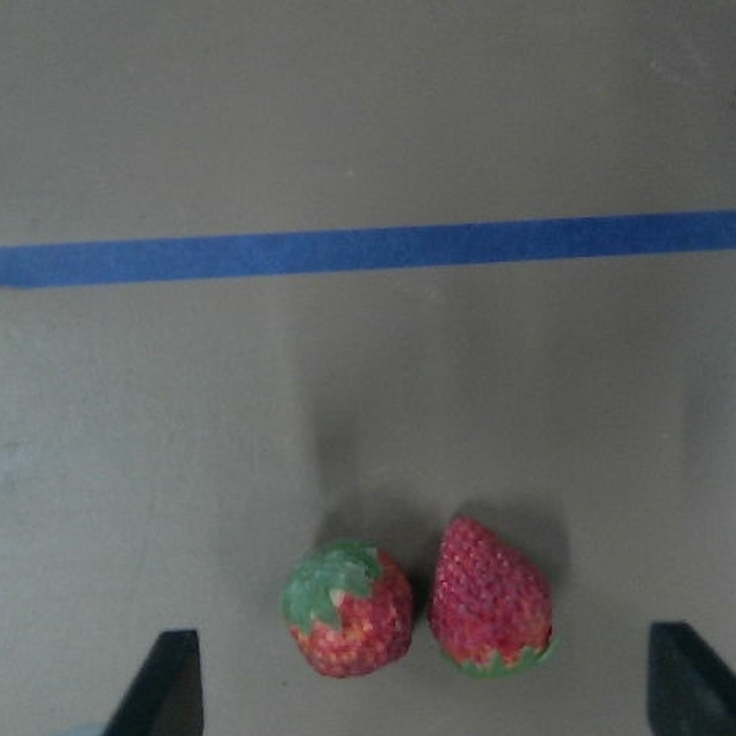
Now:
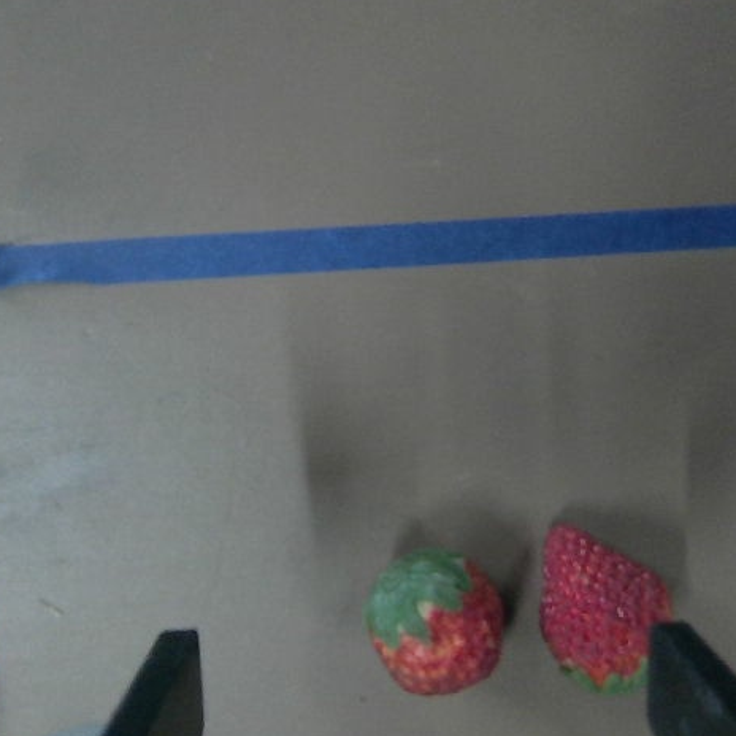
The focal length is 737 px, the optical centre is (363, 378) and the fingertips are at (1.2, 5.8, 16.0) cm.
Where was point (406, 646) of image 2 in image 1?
[318, 631]
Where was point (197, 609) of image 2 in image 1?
[123, 601]
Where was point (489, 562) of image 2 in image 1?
[400, 551]
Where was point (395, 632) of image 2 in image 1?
[308, 618]
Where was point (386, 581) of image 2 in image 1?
[301, 570]
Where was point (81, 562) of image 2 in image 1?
[6, 557]
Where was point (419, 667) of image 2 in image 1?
[330, 650]
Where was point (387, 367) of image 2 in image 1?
[305, 367]
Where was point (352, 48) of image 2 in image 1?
[271, 62]
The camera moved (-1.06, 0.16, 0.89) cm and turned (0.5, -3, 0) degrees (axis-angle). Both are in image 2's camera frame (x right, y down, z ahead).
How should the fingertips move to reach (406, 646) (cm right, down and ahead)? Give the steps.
Same point in image 1: (318, 631)
Lens distortion: small
Corrected for the turn = (318, 631) rotated by (-0.5, 3, 0) degrees = (357, 638)
Disparity in x = 357 - 406 = -49 px
Pixels from centre = 357 - 363 = -6 px
Depth = (focal length * move right - pixels from centre * move ahead) / disparity = (737 * (-1.06) - (-6) * 0.89) / (-49) = (-781.22 - (-5.34)) / (-49) = -775.88 / (-49) = 15.8 cm
Right of the camera = (x - centre x) * depth / focal length = (406 - 363) * 15.8 / 737 = 0.9 cm
Down from the camera = (y - centre y) * depth / focal length = (646 - 378) * 15.8 / 737 = 5.7 cm
From the fingertips = (right, down, depth) - fingertips = (0.9, 5.7, 15.8) - (1.2, 5.8, 16.0) = (-0.3, -0.1, -0.2) cm
Would closing now pinch that exact spot? yes
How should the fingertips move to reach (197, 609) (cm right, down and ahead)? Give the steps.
Same point in image 1: (123, 601)
Lens distortion: small
Corrected for the turn = (123, 601) rotated by (-0.5, 3, 0) degrees = (164, 605)
Disparity in x = 164 - 197 = -33 px
Pixels from centre = 164 - 363 = -199 px
Depth = (focal length * move right - pixels from centre * move ahead) / disparity = (737 * (-1.06) - (-199) * 0.89) / (-33) = (-781.22 - (-177.11)) / (-33) = -604.11 / (-33) = 18.3 cm
Right of the camera = (x - centre x) * depth / focal length = (197 - 363) * 18.3 / 737 = -4.1 cm
Down from the camera = (y - centre y) * depth / focal length = (609 - 378) * 18.3 / 737 = 5.7 cm
From the fingertips = (right, down, depth) - fingertips = (-4.1, 5.7, 18.3) - (1.2, 5.8, 16.0) = (-5.3, -0.1, 2.3) cm
Would closing now pinch that exact spot? no
